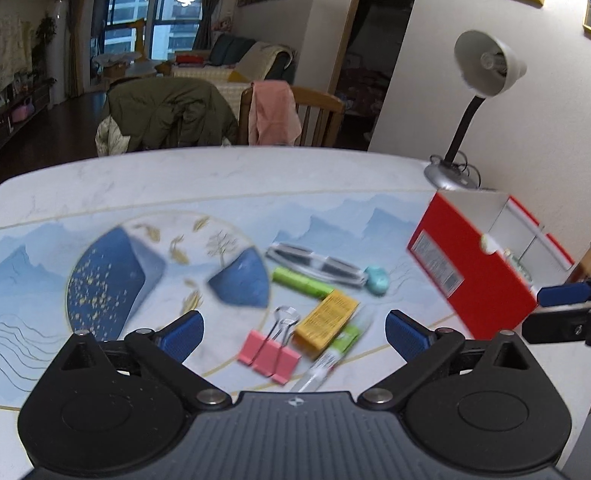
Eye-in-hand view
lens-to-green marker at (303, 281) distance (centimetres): 31.5
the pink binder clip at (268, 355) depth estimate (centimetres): 23.6
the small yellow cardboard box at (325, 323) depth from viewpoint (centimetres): 25.9
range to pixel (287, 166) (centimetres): 54.5
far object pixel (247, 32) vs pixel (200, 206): pixel (247, 32)
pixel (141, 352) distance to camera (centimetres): 7.6
